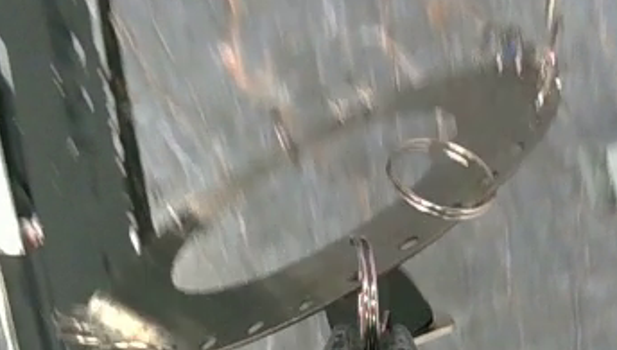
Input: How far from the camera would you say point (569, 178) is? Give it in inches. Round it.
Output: 14 in
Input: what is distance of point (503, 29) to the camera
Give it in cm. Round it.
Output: 35 cm
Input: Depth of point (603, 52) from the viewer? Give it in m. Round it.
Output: 0.35 m
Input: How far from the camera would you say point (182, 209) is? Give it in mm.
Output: 344 mm
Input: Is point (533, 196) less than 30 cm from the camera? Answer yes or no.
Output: no
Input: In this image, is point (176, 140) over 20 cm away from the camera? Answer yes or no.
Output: yes
